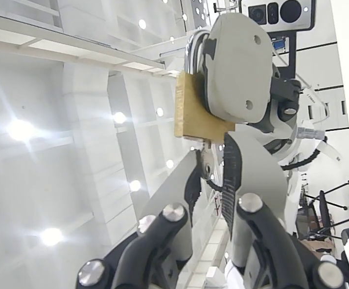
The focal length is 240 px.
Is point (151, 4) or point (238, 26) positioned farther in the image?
point (151, 4)

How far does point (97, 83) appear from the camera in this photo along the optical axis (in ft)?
12.984

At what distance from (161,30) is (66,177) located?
3.990 m

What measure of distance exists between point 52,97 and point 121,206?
80.07 inches

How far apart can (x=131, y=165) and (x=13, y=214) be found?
2116mm

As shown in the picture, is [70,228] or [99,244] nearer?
[70,228]

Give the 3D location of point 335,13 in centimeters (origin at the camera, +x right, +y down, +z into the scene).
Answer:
(34.8, -28.5, 45.1)

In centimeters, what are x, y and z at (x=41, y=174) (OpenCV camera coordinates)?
(-170.9, 37.8, 325.5)

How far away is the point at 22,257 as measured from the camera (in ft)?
9.642

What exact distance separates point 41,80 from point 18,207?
5.442 feet

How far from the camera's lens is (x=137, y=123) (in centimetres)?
478.1

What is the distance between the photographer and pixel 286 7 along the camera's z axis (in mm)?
193

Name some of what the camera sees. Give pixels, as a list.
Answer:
- padlock (192,111)
- shackle (194,49)
- silver key (206,159)

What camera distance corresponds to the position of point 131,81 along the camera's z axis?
4.795 m

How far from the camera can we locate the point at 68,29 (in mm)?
3646

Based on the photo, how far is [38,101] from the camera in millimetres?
3287

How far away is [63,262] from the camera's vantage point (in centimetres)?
338.5

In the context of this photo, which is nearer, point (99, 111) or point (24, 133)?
point (24, 133)
